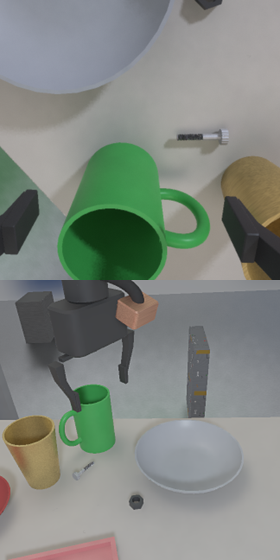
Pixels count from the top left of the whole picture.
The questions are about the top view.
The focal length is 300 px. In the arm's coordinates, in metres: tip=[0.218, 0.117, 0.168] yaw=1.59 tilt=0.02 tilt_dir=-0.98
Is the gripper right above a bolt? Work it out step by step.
Bolt: pixel (199, 137)
Going straight down, the gripper lands at: (135, 129)
Error right in the picture ~ 0.057 m
Error up in the picture ~ -0.002 m
Picture right, in the arm's axes = (cos(yaw), sin(yaw)) = (cos(1.59), sin(1.59)) = (-0.019, 1.000)
Picture up, in the arm's axes = (-sin(yaw), cos(yaw)) = (-1.000, -0.019)
Move = error right * picture right + error up * picture up = 0.057 * (-0.019, 1.000) + (-0.002) * (-1.000, -0.019) = (0.001, 0.057) m
New position = tip + move = (0.218, 0.117) + (0.001, 0.057) = (0.219, 0.174) m
Distance to move = sqrt(0.001**2 + 0.057**2) = 0.057 m
Lined up (within 0.02 m)? 0.057 >= 0.02, so no
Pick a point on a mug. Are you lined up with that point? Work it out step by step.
Mug: pixel (119, 231)
Going straight down, the gripper lands at: (135, 129)
Error right in the picture ~ -0.011 m
Error up in the picture ~ -0.079 m
Picture right, in the arm's axes = (cos(yaw), sin(yaw)) = (cos(1.59), sin(1.59)) = (-0.019, 1.000)
Picture up, in the arm's axes = (-sin(yaw), cos(yaw)) = (-1.000, -0.019)
Move = error right * picture right + error up * picture up = -0.011 * (-0.019, 1.000) + (-0.079) * (-1.000, -0.019) = (0.079, -0.009) m
New position = tip + move = (0.218, 0.117) + (0.079, -0.009) = (0.297, 0.108) m
Distance to move = sqrt(0.079**2 + (-0.009)**2) = 0.080 m
Lined up (within 0.02 m)? 0.080 >= 0.02, so no
